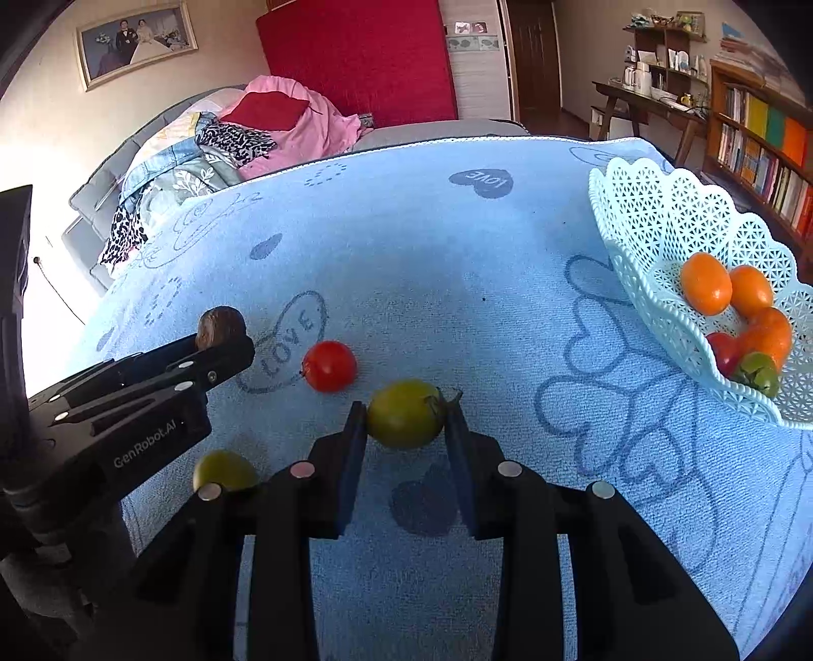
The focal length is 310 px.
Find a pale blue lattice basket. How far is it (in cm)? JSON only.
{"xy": [656, 219], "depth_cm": 16.6}
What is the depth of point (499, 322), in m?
0.167
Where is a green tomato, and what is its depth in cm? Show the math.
Position in the image: (405, 414)
Opposite edges: (367, 414), (444, 414)
Apparent span = 444 - 367 = 77 px
True span: about 2.8 cm
Depth = focal length * true span / apparent span = 310 * 2.8 / 77 = 11.3 cm
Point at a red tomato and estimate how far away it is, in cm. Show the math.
Position in the image: (329, 363)
Opposite edges: (314, 344), (343, 388)
Apparent span = sqrt((343 - 314)^2 + (388 - 344)^2) = 53 px
True span: about 2.6 cm
Depth = focal length * true span / apparent span = 310 * 2.6 / 53 = 15.2 cm
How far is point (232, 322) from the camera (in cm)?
15.0
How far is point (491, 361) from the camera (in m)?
0.154
